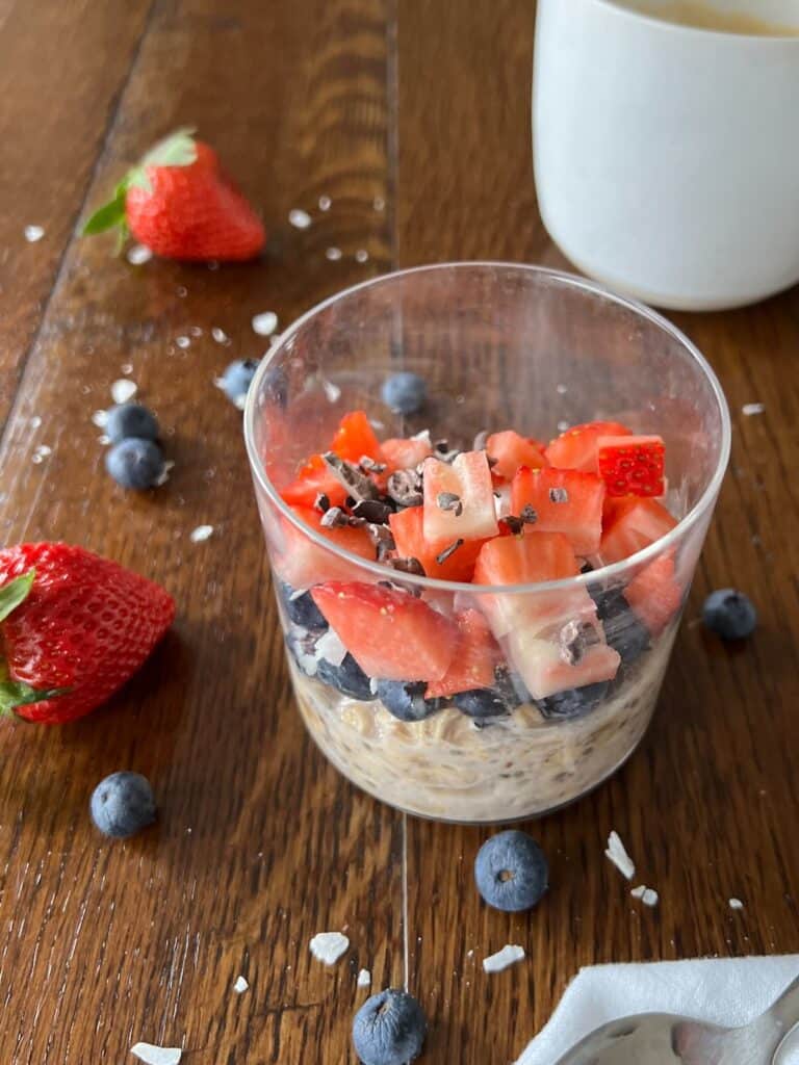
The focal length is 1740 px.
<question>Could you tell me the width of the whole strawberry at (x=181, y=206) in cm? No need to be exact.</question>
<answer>3 cm</answer>
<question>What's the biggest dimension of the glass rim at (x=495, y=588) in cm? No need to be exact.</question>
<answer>8 cm</answer>
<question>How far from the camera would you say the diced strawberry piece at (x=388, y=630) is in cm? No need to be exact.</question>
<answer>29 cm</answer>
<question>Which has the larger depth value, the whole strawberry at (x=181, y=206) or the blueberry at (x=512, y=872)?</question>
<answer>The whole strawberry</answer>
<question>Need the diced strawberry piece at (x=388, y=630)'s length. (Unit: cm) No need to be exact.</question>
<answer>3 cm</answer>
